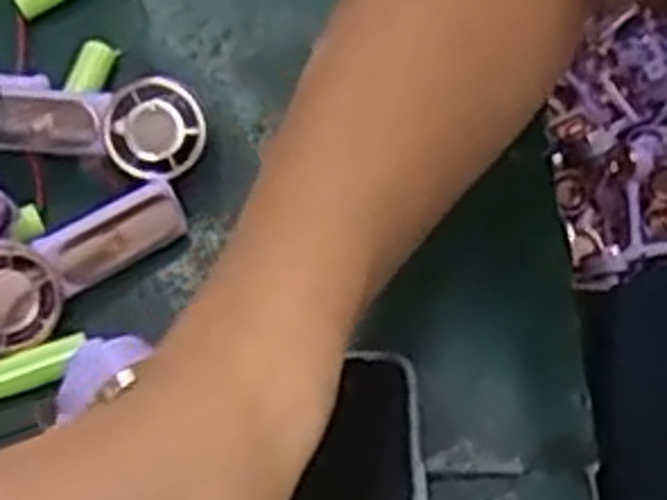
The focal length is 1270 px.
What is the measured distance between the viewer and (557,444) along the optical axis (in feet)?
1.485

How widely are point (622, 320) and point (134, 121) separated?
262mm

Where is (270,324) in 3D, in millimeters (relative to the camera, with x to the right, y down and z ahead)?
(-16, 19, 326)

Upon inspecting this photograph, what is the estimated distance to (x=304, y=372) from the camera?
31.7 cm

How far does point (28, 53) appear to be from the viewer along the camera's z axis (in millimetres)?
546

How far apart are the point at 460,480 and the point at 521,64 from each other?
0.148 meters

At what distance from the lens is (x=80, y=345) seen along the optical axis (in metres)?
0.466

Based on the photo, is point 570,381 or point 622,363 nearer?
point 570,381

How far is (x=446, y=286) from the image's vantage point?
1.568 feet

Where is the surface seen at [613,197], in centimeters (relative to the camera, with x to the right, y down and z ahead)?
(24.3, -4.5, 109.1)

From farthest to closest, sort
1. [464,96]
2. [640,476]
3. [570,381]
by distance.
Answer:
[640,476], [570,381], [464,96]

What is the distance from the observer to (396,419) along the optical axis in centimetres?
45.9

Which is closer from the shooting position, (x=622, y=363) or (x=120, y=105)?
(x=120, y=105)

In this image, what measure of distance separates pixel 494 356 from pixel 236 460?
194mm

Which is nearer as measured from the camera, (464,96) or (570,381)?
(464,96)

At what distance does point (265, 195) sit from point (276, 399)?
0.255 ft

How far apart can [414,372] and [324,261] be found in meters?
0.137

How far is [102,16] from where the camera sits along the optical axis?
1.801 ft

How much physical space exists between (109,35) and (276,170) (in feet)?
0.649

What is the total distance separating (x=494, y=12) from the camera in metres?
0.400

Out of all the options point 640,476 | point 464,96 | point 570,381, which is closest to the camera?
point 464,96

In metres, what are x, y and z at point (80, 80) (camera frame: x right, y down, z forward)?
(-0.104, -0.070, 0.527)

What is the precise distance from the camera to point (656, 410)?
0.605 metres
